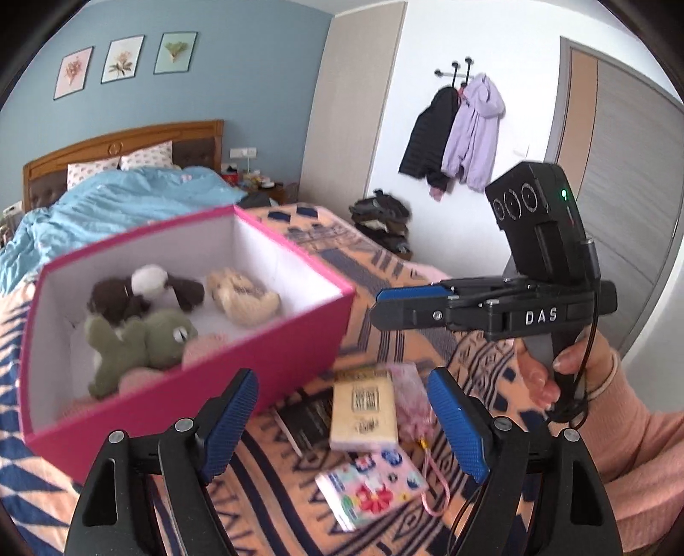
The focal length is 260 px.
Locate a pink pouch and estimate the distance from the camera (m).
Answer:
(413, 398), 0.239 m

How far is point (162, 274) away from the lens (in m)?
0.26

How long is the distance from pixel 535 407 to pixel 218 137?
90.35 inches

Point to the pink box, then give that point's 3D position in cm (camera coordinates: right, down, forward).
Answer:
[274, 364], at (-5.3, 4.8, 19.3)

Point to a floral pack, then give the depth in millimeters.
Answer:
[372, 488], 161 millimeters

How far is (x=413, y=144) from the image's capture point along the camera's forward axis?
141.3 cm

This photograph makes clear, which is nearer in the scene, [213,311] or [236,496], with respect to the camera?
[236,496]

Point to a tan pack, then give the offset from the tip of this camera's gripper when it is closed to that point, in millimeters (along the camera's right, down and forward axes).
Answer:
[364, 406], offset (17, 51, 74)

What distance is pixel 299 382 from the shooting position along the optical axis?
24.6 cm

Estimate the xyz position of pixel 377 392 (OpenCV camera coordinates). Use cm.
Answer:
(2.9, 7.7, 21.5)

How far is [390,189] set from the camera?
67.48 inches

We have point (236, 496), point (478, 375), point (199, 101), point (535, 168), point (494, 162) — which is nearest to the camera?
point (535, 168)

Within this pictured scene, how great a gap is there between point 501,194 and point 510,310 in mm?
105

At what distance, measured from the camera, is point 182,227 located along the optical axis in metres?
0.29

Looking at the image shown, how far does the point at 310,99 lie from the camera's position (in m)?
1.88

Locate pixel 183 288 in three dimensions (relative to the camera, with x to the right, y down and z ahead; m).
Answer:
(-0.187, -0.016, 0.267)

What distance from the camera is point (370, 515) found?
14.3cm

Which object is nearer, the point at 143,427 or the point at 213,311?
the point at 143,427

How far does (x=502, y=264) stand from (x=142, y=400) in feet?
5.17

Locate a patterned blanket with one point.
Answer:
(406, 265)

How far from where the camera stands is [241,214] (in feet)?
1.06

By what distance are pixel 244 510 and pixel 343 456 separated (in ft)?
0.33
